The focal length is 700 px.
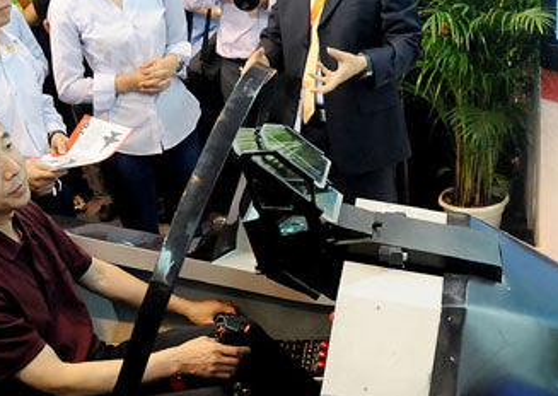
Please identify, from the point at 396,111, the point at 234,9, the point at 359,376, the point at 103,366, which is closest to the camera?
the point at 359,376

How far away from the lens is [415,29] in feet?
8.33

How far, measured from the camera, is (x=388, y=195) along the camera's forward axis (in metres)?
2.95

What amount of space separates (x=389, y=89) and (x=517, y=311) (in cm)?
143

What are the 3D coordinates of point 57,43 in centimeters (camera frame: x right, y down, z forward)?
(-86, -60, 269)

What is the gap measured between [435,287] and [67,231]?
1317 mm

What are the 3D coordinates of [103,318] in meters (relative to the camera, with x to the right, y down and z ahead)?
(-0.60, 0.41, 2.36)

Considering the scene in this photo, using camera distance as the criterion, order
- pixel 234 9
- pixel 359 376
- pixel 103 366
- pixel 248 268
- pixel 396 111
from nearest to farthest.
pixel 359 376 → pixel 103 366 → pixel 248 268 → pixel 396 111 → pixel 234 9

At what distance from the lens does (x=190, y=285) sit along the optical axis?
222 cm

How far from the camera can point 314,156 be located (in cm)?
163

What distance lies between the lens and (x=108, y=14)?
267 centimetres

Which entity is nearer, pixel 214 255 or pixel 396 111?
pixel 214 255

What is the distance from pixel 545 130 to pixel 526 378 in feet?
6.64

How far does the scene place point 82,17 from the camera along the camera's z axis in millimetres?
2652

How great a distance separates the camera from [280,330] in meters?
2.19

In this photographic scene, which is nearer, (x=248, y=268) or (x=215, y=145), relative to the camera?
(x=215, y=145)

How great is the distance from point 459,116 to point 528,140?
0.52 m

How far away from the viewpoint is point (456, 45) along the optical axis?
316 cm

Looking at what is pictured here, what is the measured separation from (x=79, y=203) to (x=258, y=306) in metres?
2.37

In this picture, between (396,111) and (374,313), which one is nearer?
(374,313)

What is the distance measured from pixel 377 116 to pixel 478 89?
0.87 m

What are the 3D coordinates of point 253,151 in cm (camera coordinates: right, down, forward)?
(-6, -10, 150)

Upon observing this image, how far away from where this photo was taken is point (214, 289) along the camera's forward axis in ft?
7.23
